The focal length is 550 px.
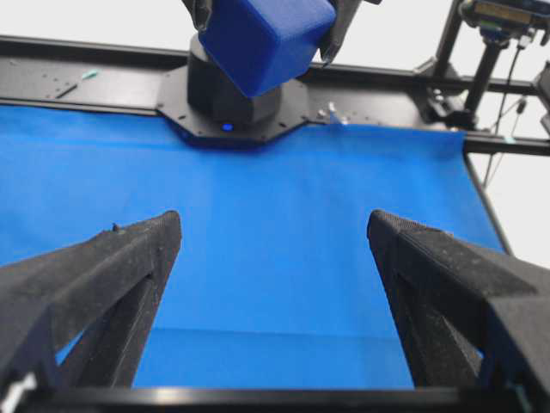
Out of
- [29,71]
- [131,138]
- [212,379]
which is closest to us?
[212,379]

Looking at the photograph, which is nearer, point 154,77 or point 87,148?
point 87,148

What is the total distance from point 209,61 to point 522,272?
58.1 cm

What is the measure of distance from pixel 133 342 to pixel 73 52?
0.772 m

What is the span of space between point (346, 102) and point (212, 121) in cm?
22.3

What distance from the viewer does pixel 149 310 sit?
143mm

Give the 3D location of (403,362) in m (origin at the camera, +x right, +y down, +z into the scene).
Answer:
(0.120, 0.139, 0.477)

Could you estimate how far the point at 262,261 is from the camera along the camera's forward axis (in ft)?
1.798

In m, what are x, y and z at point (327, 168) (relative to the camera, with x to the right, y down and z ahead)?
(0.075, -0.043, 0.671)

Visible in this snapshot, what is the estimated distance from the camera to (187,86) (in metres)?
0.697

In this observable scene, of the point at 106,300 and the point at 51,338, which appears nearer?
the point at 51,338

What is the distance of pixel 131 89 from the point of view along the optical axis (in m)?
0.765

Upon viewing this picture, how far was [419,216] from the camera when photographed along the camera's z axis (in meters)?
0.623

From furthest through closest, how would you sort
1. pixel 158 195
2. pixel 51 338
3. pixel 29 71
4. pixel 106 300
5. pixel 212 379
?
pixel 29 71 > pixel 158 195 > pixel 212 379 > pixel 106 300 > pixel 51 338

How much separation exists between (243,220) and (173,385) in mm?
203

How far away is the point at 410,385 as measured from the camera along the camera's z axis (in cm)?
46.1

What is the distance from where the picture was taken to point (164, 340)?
469 millimetres

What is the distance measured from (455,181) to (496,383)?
2.049ft

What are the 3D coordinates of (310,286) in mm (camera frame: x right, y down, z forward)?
(43, 81, 529)

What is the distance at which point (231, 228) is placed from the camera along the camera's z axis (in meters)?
0.578

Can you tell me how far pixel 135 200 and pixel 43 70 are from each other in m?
0.314

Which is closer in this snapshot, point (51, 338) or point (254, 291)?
point (51, 338)

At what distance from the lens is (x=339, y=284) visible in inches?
21.07
